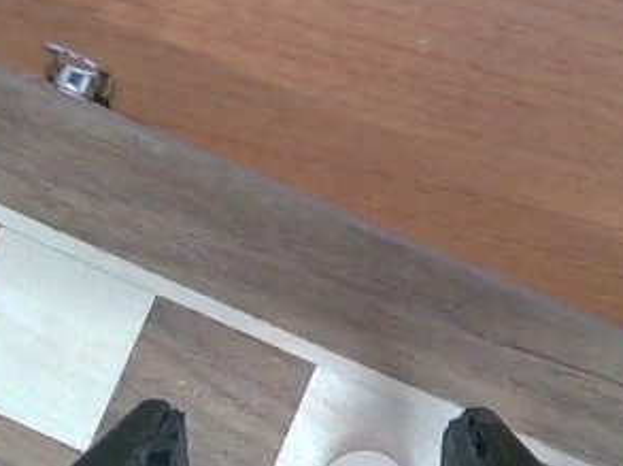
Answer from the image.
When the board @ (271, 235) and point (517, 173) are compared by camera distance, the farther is point (517, 173).
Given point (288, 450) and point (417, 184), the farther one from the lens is point (417, 184).
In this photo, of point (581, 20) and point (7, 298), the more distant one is point (581, 20).
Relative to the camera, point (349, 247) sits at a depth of 148 mm.
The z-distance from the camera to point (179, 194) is 149 mm.
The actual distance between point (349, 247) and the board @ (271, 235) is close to 14 mm.
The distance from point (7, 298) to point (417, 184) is 83 mm.
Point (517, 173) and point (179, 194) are 71 mm apart.
